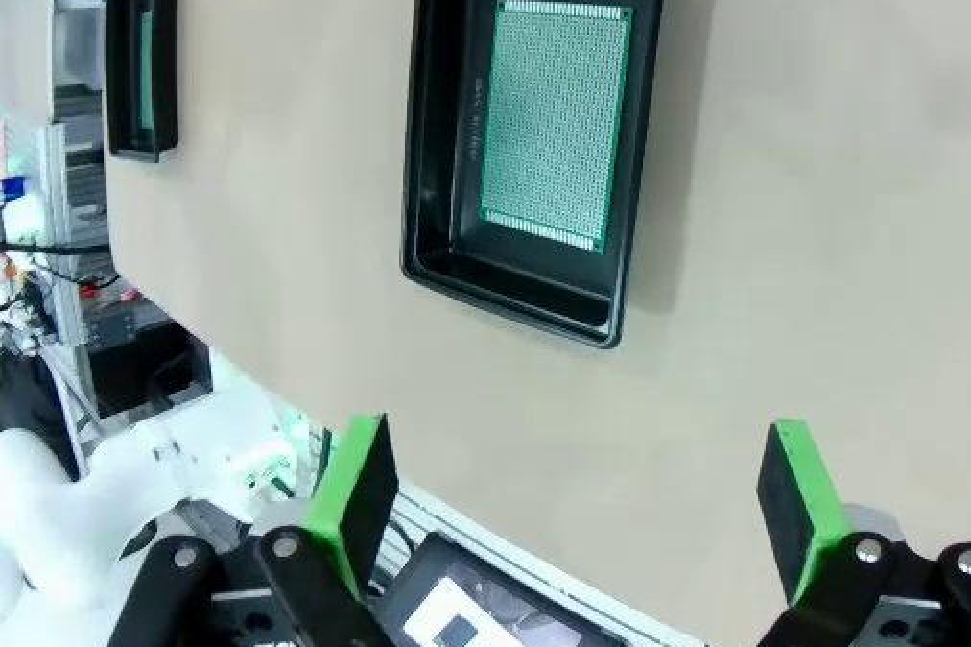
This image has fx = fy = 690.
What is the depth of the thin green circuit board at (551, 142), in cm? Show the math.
Physical size ~ 12.1 cm
Edge pixels: (542, 237), (565, 2)
Size in pixels = sqrt((565 - 542)**2 + (237 - 2)**2) = 236 px
Distance = focal length * physical size / size in pixels = 690 * 12.1 / 236 = 35.4 cm
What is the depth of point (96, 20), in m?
1.47
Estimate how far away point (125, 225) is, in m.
0.69
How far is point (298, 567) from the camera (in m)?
0.09
